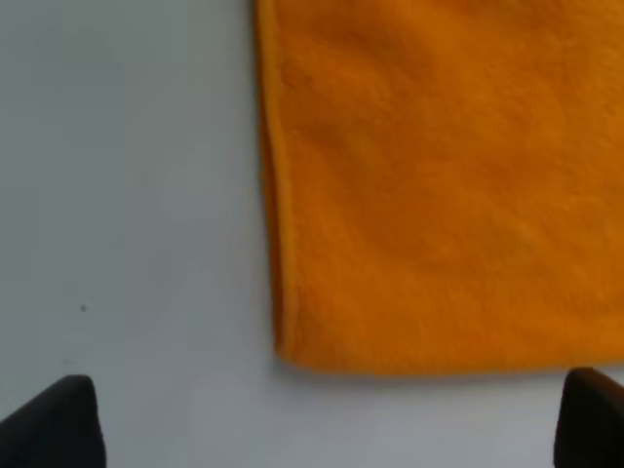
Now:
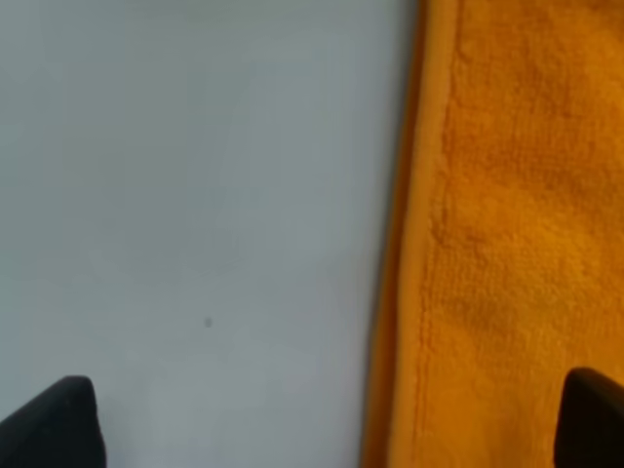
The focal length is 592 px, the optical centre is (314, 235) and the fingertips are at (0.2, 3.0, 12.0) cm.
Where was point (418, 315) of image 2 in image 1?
[283, 135]
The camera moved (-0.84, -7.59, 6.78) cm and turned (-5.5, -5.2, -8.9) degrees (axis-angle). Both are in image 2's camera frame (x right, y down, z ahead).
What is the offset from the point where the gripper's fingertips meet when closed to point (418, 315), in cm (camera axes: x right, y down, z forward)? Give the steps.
Same point in image 1: (283, 135)
Lens distortion: small
Corrected for the turn = (283, 135) rotated by (5.5, 5.2, 8.9) degrees = (357, 76)
Parallax in y = 76 - 315 = -239 px
Pixels from centre = 76 - 235 = -159 px
Depth = (focal length × move down - pixels from centre × move ahead) / parallax = (592 × (-7.59) - (-159) × 6.78) / (-239) = (-4493.28 - (-1078.02)) / (-239) = -3415.26 / (-239) = 14.3 cm
Right of the camera = (x - centre x) × depth / focal length = (418 - 314) × 14.3 / 592 = 2.5 cm
Down from the camera = (y - centre y) × depth / focal length = (315 - 235) × 14.3 / 592 = 1.9 cm
From the fingertips = (right, down, depth) - fingertips = (2.5, 1.9, 14.3) - (0.2, 3.0, 12.0) = (2.3, -1.1, 2.3) cm
Would closing now pinch that exact spot? no
